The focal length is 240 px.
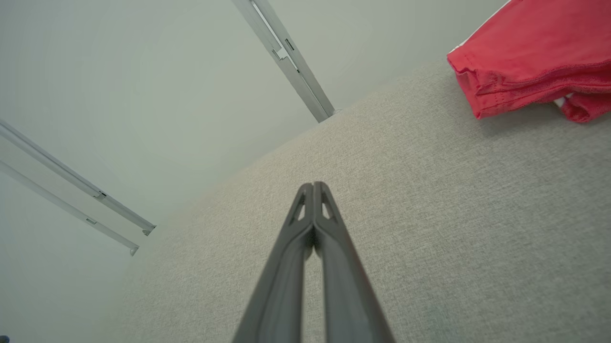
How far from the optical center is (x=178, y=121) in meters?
0.82

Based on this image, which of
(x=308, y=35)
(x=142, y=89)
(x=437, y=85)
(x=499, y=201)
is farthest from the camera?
(x=142, y=89)

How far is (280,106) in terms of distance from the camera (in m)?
0.78

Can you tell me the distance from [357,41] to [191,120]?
23.48 inches

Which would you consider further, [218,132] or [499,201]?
[218,132]

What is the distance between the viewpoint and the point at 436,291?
0.522 feet

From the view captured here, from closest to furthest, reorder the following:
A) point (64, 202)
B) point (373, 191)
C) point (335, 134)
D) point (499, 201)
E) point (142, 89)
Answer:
point (499, 201), point (373, 191), point (335, 134), point (142, 89), point (64, 202)

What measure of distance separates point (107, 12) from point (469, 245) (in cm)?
94.0

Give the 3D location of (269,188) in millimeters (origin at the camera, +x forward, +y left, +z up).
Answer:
(378, 57, -29)

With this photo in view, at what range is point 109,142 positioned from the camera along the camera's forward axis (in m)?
0.88

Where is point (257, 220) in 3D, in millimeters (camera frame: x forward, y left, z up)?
(334, 67, -71)

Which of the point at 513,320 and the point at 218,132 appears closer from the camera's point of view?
the point at 513,320

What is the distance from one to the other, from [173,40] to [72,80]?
394 millimetres

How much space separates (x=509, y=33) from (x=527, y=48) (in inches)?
1.87

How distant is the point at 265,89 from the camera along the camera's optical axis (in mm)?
745

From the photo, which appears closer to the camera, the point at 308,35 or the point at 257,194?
the point at 257,194

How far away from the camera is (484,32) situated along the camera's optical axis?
0.25 meters

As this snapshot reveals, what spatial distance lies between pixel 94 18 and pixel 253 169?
2.152 feet

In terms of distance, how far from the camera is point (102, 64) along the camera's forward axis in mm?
703

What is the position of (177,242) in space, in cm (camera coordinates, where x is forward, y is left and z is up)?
(45.3, 24.7, -14.0)

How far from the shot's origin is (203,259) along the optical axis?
0.35 m

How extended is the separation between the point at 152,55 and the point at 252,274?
2.432 feet

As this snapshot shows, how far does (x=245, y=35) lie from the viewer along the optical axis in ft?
2.15
